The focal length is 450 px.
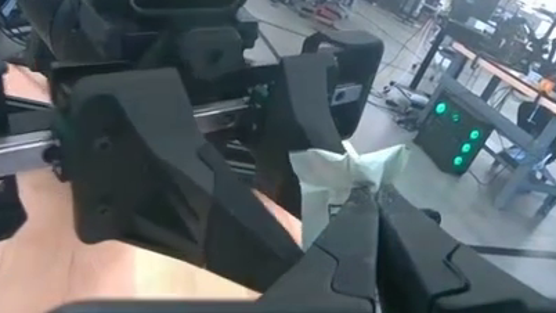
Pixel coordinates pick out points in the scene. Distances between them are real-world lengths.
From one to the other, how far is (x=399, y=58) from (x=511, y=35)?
1596 mm

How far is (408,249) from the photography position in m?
0.074

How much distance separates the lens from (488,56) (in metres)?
3.527

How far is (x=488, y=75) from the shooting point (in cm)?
354.6

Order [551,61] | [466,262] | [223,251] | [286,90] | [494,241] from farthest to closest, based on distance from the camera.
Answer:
[551,61], [494,241], [286,90], [223,251], [466,262]

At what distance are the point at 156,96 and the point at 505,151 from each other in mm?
3546

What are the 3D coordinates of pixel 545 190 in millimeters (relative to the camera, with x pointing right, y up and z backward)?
(2007, -258, -3164)

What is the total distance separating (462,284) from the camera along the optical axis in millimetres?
62

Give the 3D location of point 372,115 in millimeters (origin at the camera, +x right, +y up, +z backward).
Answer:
(800, 342, -3706)

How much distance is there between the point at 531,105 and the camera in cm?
299.9

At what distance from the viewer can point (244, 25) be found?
0.184 m

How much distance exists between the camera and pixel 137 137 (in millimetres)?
132

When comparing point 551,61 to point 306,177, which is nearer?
point 306,177

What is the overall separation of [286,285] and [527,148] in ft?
11.033

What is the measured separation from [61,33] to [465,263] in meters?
0.186

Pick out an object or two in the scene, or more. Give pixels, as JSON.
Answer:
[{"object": "sachet", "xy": [349, 189]}]

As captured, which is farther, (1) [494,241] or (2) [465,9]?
(2) [465,9]

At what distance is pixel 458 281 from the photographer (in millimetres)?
63
